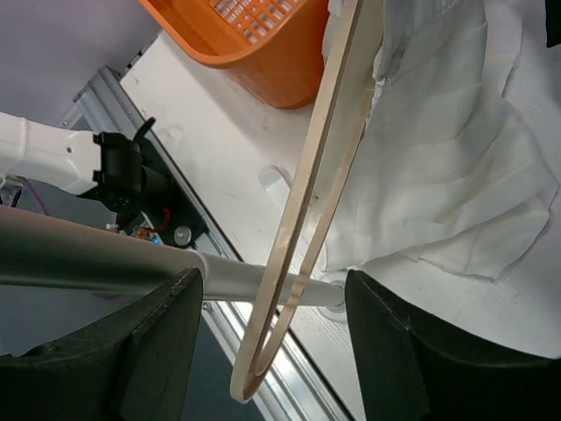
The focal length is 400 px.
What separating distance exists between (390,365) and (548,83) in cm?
45.6

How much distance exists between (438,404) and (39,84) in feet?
2.63

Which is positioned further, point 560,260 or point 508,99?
point 508,99

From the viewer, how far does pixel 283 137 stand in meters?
0.54

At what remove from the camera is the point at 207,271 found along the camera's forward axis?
0.17 meters

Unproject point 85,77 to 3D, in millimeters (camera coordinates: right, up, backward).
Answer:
(-356, 243, -719)

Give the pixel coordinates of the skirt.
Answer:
(447, 172)

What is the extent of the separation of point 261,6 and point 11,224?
577mm

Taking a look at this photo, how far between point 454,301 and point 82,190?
0.43 metres

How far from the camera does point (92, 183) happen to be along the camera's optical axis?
45.0 cm

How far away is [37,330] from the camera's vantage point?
663 millimetres

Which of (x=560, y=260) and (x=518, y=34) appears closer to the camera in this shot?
(x=560, y=260)

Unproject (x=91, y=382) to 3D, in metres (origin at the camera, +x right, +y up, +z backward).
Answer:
(-0.029, -0.026, -0.059)

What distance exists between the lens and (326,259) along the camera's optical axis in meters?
0.45

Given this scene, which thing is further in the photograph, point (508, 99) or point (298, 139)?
point (298, 139)

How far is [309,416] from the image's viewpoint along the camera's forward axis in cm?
45.7

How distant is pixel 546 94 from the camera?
16.69 inches

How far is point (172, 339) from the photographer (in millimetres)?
105
